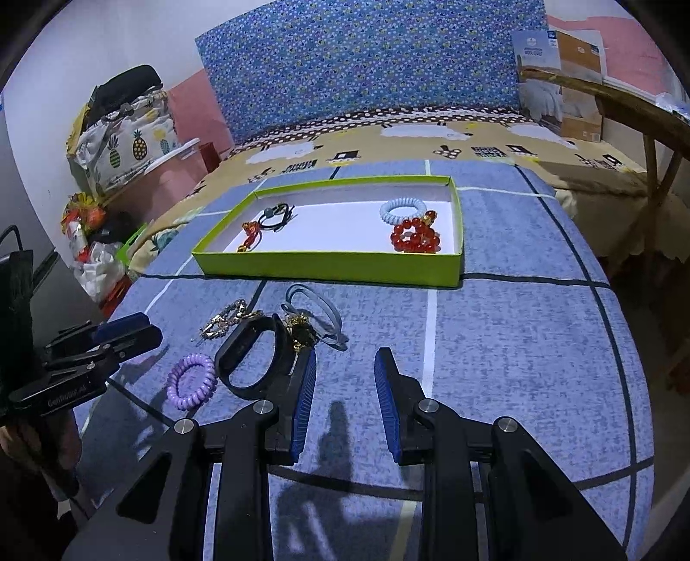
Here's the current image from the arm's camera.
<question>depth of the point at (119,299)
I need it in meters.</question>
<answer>0.752</answer>
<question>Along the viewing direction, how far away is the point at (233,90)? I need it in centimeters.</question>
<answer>110.0</answer>
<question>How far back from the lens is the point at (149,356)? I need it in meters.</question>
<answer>0.208</answer>
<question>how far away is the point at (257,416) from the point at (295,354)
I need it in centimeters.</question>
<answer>11.0</answer>
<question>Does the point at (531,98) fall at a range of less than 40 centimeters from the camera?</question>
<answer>No.</answer>
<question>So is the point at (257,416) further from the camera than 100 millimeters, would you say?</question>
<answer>No.</answer>
